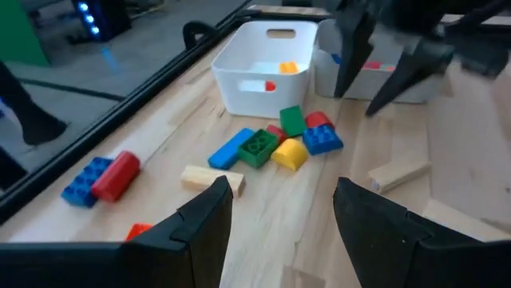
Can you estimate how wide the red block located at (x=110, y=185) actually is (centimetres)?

The estimated width of the red block located at (x=110, y=185) is 3.1 cm.

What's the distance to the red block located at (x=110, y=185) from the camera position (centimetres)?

From the lens, the red block located at (x=110, y=185) is about 30.3 cm away.

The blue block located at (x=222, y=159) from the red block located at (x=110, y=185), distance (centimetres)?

The direct distance between the blue block located at (x=222, y=159) and the red block located at (x=110, y=185) works out to 13.5 cm.

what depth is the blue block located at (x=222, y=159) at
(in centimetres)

Along the camera's viewing axis, the blue block located at (x=222, y=159) is 32.8 cm out.

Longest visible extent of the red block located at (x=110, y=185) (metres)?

The actual length of the red block located at (x=110, y=185) is close to 0.063 m.

